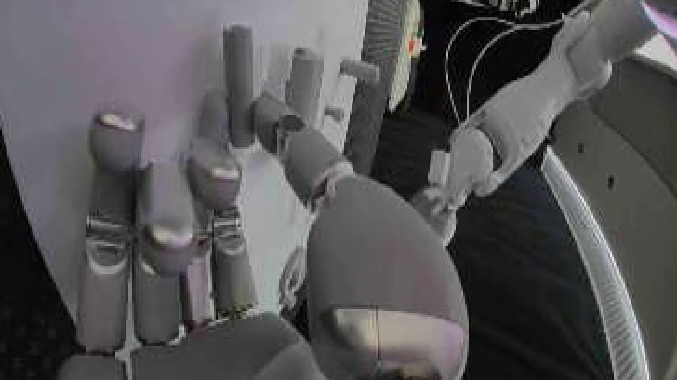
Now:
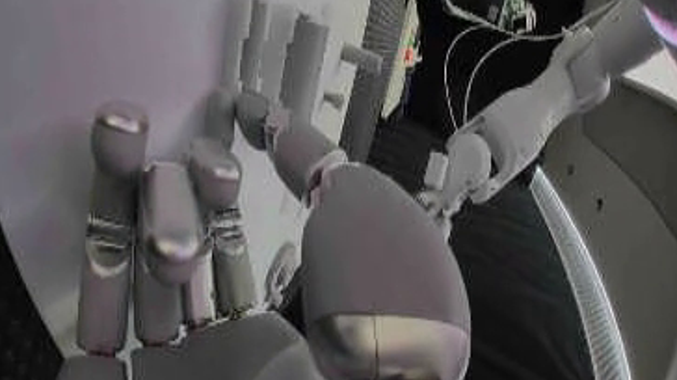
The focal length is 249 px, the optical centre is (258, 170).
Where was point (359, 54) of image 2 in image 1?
[358, 67]
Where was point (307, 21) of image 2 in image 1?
[303, 53]
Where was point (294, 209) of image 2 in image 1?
[303, 216]
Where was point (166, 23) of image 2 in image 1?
[177, 82]
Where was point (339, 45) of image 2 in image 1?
[338, 59]
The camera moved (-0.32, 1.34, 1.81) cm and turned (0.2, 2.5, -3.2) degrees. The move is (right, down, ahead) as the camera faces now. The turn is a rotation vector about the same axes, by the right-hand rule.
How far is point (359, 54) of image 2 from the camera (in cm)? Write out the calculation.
In image 1: (358, 67)
Lens distortion: too large to triangulate
Depth ≈ 23.4 cm
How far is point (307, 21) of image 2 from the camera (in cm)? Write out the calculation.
In image 1: (303, 53)
Lens distortion: too large to triangulate
Depth ≈ 13.4 cm
